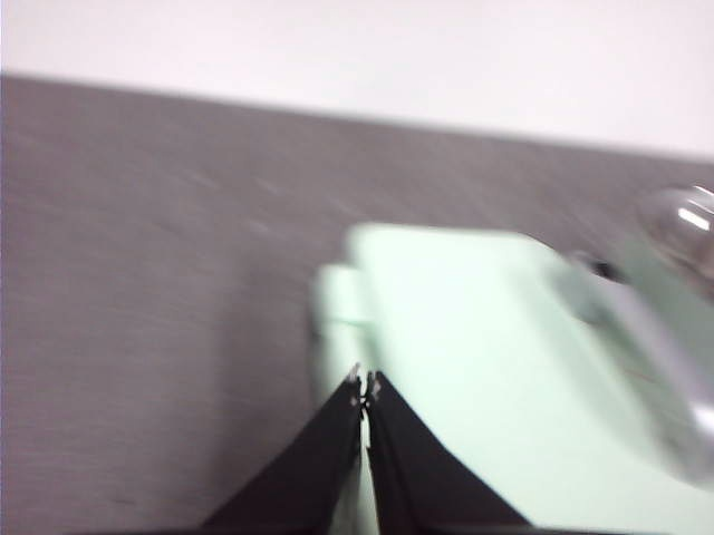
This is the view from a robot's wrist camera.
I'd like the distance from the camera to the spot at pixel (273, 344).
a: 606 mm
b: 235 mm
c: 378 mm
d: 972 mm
c
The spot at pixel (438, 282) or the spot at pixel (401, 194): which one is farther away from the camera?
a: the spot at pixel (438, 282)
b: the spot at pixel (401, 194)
b
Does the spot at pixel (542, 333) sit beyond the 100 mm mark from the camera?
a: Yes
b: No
a
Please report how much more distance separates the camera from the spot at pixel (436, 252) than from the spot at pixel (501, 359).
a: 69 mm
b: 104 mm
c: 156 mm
a
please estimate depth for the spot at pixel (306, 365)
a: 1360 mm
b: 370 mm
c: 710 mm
b
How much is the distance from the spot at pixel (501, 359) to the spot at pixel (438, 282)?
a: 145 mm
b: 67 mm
b
